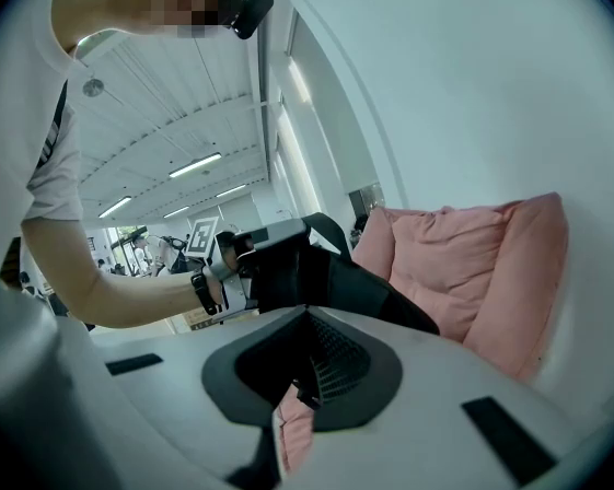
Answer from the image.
For point (265, 98) and point (219, 300), how much farther from the camera is the first?
(A) 2.88 metres
(B) 1.72 metres

B

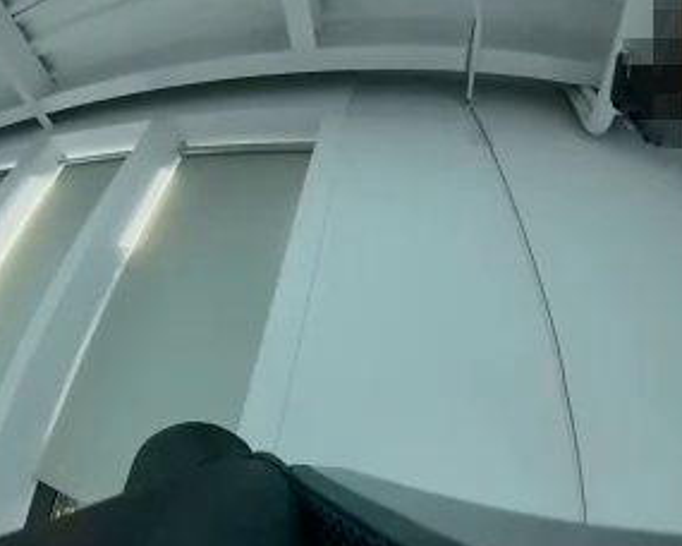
For point (278, 10) and point (10, 384), how much farther from the camera is the first?
(A) 0.56 metres
(B) 0.17 metres
(C) 0.38 metres
(D) 0.26 metres

A

